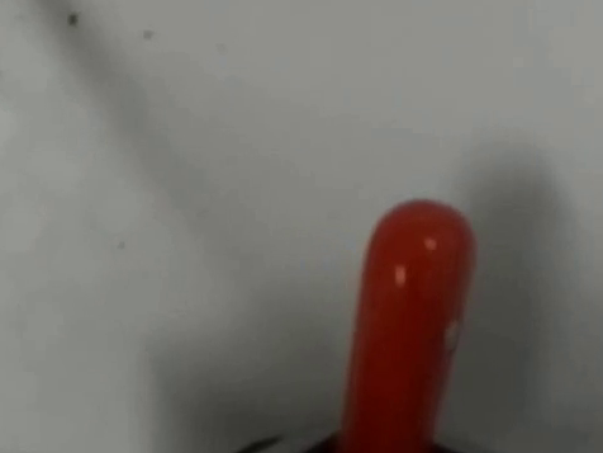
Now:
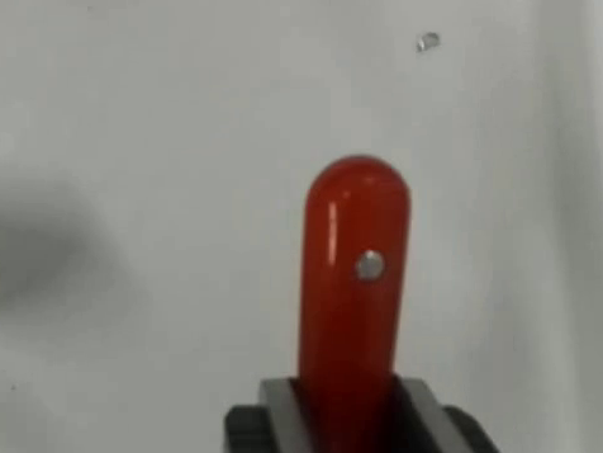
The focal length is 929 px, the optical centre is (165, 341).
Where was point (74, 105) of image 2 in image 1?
[98, 385]
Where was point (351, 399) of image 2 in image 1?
moved
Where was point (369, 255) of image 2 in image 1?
moved
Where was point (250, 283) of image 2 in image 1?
out of view
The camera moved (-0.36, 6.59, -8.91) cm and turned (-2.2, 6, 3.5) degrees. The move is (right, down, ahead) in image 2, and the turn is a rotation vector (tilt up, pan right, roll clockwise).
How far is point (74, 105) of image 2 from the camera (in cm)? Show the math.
In image 1: (98, 385)
Lens distortion: small
With the camera's turn undone = (98, 385) rotated by (2.2, -6, -3.5) degrees = (1, 357)
Disparity in y = 357 - 105 = 252 px
Pixels from centre = 357 - 341 = 16 px
Depth = (focal length * move down - pixels from centre * move ahead) / disparity = (929 * 6.59 - 16 * (-8.91)) / 252 = (6122.11 - (-142.56)) / 252 = 6264.67 / 252 = 24.9 cm
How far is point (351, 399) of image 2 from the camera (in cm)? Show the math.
In image 1: it moved, so can't triangulate
Depth: about 16.0 cm
